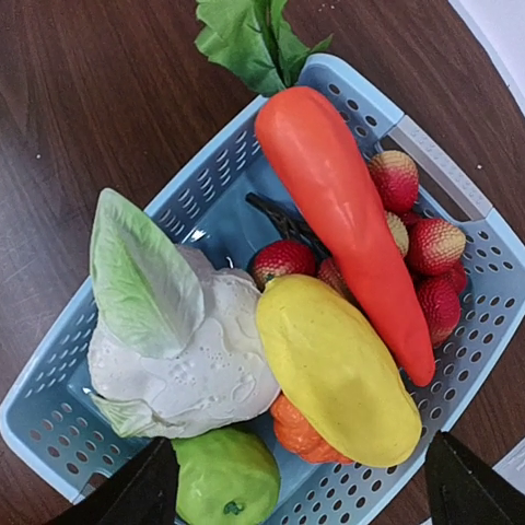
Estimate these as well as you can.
(1) Give the pixel coordinates of a yellow fruit.
Solution: (335, 372)
